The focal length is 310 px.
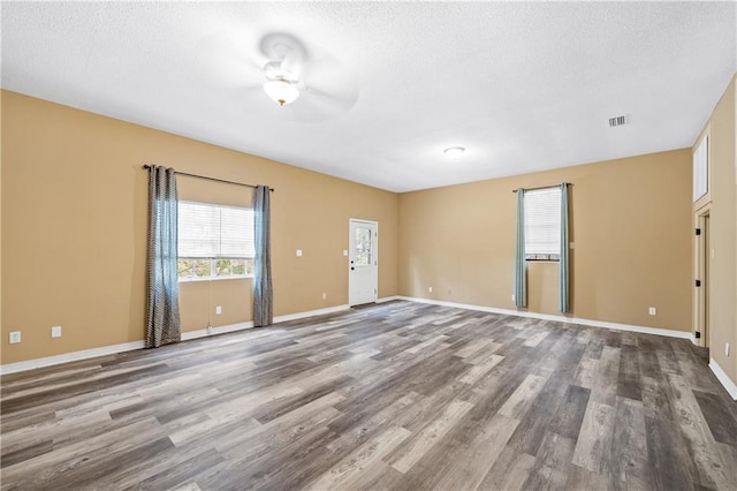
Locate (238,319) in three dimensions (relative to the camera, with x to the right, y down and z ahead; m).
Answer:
(-2.21, 1.27, 5.26)

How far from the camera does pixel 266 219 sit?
5.61m

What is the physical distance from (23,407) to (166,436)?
153cm

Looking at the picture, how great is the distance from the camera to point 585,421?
245 cm

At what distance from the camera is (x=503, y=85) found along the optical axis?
10.3ft

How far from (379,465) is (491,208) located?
6.12 metres

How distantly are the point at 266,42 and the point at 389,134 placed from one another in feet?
7.39

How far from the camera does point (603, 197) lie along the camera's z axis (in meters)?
5.59

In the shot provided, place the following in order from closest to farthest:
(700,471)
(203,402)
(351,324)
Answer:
(700,471), (203,402), (351,324)

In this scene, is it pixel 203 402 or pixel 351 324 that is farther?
pixel 351 324

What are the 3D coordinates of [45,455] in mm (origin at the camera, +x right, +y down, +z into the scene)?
(-2103, 1368, 2006)

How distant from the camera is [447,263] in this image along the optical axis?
25.3ft

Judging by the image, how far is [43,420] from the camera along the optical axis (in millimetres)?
2432

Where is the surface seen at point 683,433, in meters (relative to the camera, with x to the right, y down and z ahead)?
(2.32, 1.39, 2.27)

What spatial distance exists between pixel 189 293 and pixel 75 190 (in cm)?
188

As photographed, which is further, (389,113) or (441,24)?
(389,113)

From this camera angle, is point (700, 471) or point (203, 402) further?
point (203, 402)

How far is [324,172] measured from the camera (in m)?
6.64

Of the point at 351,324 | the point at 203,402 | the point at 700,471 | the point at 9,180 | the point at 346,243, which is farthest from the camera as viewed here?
the point at 346,243

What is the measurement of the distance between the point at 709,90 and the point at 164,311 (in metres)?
6.95

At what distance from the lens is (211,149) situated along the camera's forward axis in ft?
16.3

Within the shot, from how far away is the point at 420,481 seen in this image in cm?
179

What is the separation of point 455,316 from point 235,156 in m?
5.17
